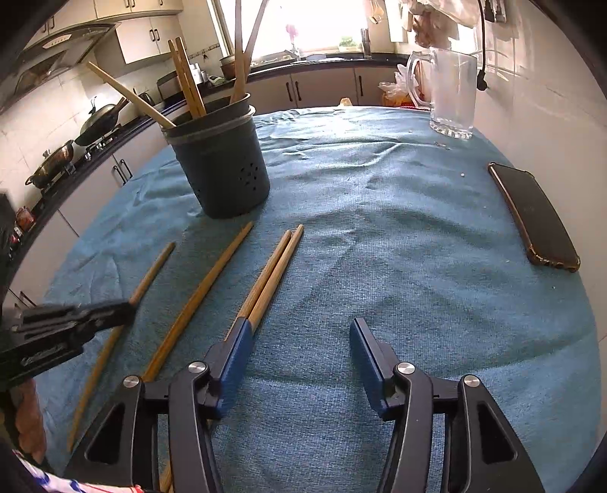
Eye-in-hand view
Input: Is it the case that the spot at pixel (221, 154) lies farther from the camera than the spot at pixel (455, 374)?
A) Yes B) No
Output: A
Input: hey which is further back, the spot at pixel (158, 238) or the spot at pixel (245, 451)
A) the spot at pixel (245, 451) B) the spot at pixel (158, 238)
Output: B
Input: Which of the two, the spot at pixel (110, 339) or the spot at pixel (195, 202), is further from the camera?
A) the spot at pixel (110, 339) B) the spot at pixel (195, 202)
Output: B
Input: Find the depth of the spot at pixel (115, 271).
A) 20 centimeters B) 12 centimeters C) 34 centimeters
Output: A
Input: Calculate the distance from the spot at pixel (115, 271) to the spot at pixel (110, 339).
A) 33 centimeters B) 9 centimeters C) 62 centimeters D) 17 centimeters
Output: B
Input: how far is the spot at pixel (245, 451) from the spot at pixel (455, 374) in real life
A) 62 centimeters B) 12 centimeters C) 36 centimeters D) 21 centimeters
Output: B
